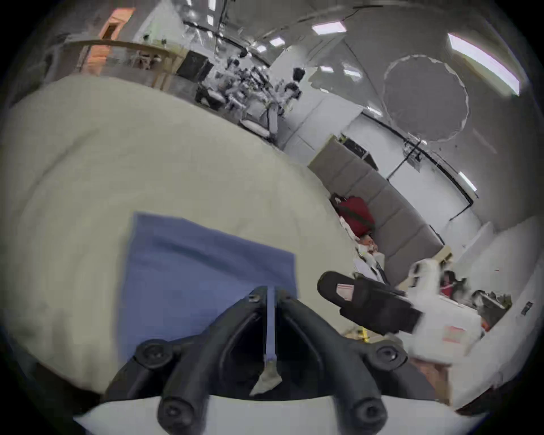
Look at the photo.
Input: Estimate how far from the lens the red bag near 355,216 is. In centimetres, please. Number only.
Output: 77.5
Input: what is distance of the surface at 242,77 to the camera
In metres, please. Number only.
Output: 2.683
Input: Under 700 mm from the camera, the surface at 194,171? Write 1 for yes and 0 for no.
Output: 1
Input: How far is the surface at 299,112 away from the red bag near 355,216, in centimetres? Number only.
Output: 344.8
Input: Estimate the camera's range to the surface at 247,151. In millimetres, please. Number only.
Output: 629
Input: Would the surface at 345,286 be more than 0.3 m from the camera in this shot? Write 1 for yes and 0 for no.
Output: 0
